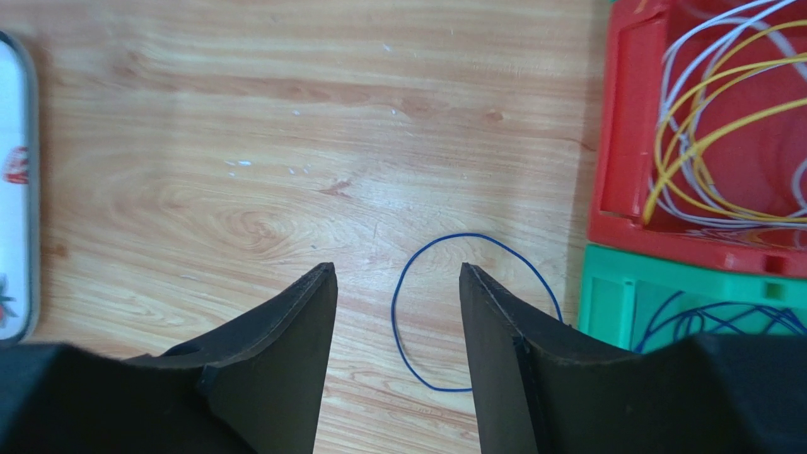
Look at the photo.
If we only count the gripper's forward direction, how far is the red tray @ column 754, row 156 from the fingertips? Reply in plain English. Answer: 8.0 centimetres along the approach axis.
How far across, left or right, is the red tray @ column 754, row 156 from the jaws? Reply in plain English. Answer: Roughly 18.7 centimetres to the right for the red tray @ column 754, row 156.
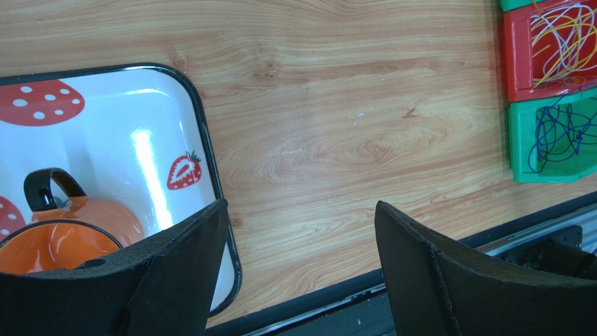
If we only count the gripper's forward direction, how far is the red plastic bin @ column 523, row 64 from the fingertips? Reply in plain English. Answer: 29.5 centimetres along the approach axis.
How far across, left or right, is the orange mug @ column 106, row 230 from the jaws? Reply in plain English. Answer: Roughly 14.3 centimetres to the left for the orange mug @ column 106, row 230.
